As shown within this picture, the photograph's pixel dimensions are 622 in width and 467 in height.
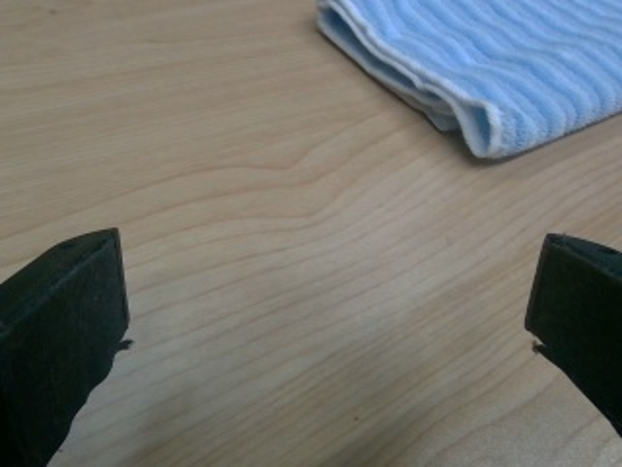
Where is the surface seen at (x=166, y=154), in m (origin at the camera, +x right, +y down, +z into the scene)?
(-0.060, -0.032, 0.170)

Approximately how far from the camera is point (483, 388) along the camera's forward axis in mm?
129

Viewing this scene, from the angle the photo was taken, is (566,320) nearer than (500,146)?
Yes

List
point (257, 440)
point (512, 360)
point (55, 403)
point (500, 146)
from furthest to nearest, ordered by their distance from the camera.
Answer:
1. point (500, 146)
2. point (512, 360)
3. point (257, 440)
4. point (55, 403)

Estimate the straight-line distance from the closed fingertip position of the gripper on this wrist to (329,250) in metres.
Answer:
0.038

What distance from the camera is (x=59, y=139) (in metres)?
0.168

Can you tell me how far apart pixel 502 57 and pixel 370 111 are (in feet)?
0.268

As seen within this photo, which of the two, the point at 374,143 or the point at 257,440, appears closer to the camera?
the point at 257,440

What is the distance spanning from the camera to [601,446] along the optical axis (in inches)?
4.85

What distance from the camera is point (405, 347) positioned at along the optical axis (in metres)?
0.133

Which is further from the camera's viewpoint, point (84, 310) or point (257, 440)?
point (257, 440)

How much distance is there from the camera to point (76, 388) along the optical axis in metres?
0.070

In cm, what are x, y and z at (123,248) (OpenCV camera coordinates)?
(-6.5, 0.5, 14.2)

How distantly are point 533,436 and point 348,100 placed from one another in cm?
15.3

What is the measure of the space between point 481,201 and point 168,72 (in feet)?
0.510

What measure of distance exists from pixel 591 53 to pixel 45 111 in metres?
0.268

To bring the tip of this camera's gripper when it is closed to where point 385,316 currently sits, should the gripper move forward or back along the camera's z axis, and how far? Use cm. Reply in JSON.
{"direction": "forward", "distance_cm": 2.5}

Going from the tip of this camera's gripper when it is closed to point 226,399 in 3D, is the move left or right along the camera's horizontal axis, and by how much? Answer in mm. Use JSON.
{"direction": "left", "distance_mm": 27}

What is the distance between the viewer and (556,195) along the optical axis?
0.181 meters

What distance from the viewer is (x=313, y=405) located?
120 millimetres

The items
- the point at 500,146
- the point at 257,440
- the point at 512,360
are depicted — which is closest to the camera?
the point at 257,440

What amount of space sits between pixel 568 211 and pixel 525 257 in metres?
0.035

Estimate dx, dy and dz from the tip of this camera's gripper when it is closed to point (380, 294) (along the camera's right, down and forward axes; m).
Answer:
(0.020, 0.013, 0.029)

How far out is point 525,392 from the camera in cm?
13.0

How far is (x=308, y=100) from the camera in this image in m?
0.200

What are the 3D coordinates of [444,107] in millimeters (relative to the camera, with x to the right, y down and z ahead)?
(58, -55, 188)

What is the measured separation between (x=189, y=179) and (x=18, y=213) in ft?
0.203
